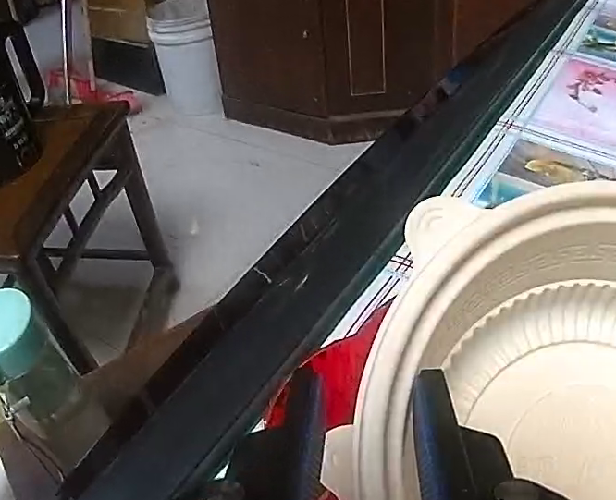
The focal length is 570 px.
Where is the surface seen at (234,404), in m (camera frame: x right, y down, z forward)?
(-0.030, 0.062, 0.222)

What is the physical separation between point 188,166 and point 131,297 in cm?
54.4

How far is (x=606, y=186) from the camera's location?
0.14 m

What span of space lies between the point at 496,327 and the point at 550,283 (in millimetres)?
21

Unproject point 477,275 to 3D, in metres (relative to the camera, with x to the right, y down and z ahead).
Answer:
(0.042, 0.007, 0.137)

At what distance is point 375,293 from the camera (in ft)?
0.85

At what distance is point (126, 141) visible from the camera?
3.388 ft

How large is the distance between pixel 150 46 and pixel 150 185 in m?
0.61

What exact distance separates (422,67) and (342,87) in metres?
0.23

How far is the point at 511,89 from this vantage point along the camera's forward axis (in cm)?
39.1

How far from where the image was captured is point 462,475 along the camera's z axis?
0.09m

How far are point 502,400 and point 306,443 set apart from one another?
7.5 cm

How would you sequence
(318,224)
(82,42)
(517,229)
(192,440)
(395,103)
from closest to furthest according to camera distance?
(517,229), (192,440), (318,224), (395,103), (82,42)

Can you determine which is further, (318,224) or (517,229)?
(318,224)

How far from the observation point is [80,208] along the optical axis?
3.135 ft

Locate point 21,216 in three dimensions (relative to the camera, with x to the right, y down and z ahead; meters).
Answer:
(-0.427, -0.047, 0.771)

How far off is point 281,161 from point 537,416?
1533mm

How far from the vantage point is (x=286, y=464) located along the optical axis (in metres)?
0.09

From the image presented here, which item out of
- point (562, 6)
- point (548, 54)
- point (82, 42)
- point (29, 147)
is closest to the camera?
point (548, 54)

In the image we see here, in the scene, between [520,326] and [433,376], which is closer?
[433,376]

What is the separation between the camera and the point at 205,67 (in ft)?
5.87

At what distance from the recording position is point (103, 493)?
0.639ft

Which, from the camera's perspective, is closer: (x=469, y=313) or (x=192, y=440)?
(x=469, y=313)
